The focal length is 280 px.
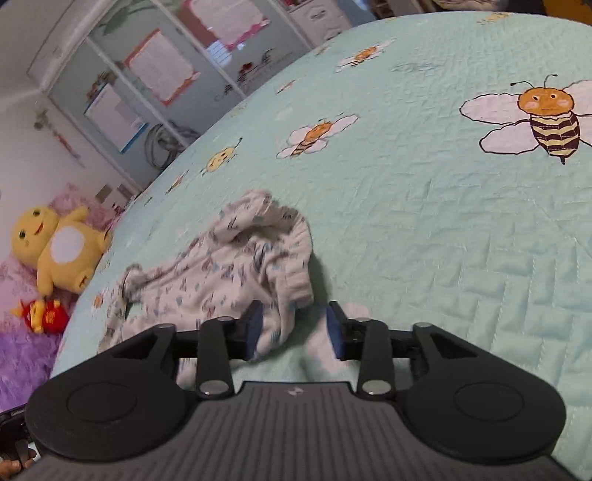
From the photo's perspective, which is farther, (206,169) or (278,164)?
(206,169)

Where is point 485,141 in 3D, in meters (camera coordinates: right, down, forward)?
(0.157, -0.083, 0.180)

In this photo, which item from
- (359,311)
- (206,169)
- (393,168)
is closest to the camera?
(359,311)

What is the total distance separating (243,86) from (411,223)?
216.9 cm

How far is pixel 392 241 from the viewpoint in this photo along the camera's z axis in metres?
0.185

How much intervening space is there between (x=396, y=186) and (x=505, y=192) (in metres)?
0.093

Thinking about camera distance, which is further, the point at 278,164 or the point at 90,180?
the point at 90,180

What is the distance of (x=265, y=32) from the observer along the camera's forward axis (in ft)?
5.361

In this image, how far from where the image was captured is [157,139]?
206.6 cm

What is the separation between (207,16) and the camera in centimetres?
147.8

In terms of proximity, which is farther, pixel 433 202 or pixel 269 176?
pixel 269 176

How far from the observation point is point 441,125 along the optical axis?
229 mm

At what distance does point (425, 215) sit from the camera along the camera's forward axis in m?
0.180

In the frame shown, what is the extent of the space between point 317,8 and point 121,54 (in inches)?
63.51

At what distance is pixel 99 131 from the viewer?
188.3 cm

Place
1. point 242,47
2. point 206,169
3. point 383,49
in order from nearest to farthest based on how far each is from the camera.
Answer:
1. point 383,49
2. point 206,169
3. point 242,47

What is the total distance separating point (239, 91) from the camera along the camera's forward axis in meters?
1.931

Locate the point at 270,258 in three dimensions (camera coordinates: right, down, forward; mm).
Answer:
(-19, 11, 189)

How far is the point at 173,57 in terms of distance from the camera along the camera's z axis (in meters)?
1.662

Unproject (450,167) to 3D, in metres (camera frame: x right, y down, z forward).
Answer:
(0.122, -0.059, 0.190)

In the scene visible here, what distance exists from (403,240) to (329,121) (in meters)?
0.288

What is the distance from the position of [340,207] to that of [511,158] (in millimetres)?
156

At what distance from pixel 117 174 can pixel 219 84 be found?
1238 mm
